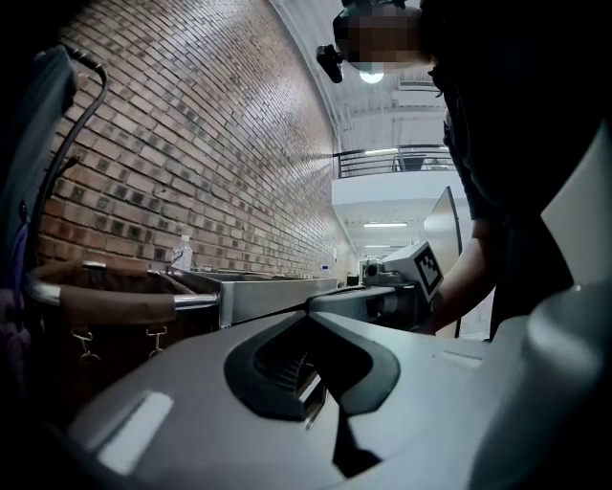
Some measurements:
camera range to the spot at (295,121)	146 centimeters
true distance the spot at (207,125) to the spot at (277,144)	72 centimeters
the spot at (231,227) to the spot at (430,306) depth separation	62 centimeters
estimated 3D distance, the spot at (231,227) to the spot at (430,306)	87 centimeters
the spot at (278,305) to the spot at (415,155) straight line	399 centimeters
closer to camera (the spot at (277,144) vs the spot at (415,155))	The spot at (277,144)
the spot at (278,305) depth value	35 centimeters
